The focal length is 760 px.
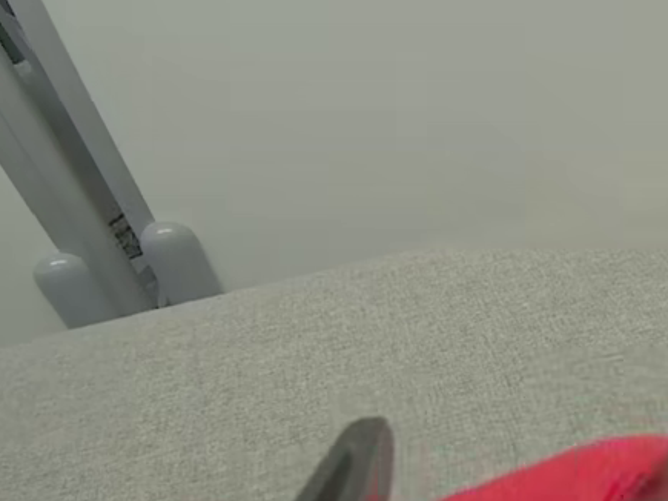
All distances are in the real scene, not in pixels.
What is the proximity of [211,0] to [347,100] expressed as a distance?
10.4cm

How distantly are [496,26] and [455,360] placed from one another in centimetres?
34.5

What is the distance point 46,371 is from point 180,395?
2.46 inches

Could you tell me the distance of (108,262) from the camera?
62.7cm

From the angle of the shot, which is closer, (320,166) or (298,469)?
(298,469)

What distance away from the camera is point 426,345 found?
27.0cm

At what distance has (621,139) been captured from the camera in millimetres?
594

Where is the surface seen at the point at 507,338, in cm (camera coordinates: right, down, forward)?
(6.0, 3.0, 26.3)

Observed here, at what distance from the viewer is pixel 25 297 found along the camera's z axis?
633 millimetres

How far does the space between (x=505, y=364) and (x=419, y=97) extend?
348 millimetres

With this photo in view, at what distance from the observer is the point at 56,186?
589 mm

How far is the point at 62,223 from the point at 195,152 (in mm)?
109

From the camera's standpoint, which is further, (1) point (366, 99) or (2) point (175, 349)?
(1) point (366, 99)

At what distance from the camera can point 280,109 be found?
56.7cm

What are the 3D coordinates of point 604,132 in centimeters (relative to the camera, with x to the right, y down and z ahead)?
(21.1, -9.6, 59.0)

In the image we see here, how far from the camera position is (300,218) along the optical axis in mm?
621

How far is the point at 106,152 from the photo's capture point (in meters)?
0.583

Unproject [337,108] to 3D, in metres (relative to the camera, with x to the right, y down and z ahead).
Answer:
(0.004, -0.098, 0.569)

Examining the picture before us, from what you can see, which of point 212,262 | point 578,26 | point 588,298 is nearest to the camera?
point 588,298

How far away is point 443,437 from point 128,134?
1.329 ft

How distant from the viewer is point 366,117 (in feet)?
1.882

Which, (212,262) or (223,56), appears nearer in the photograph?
(223,56)

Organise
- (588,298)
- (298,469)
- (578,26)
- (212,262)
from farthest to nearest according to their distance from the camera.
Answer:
(212,262) > (578,26) > (588,298) > (298,469)
